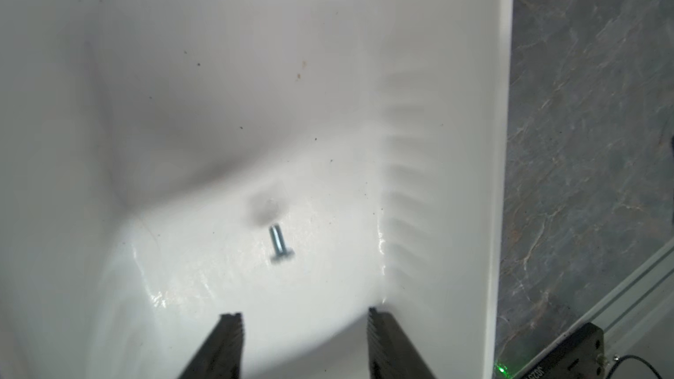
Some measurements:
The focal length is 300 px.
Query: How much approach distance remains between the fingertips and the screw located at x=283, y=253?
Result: 5.8 cm
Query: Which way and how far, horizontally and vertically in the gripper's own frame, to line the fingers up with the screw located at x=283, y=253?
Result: left by 0.9 cm / down by 2.1 cm
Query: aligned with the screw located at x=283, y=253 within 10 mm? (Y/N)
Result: N
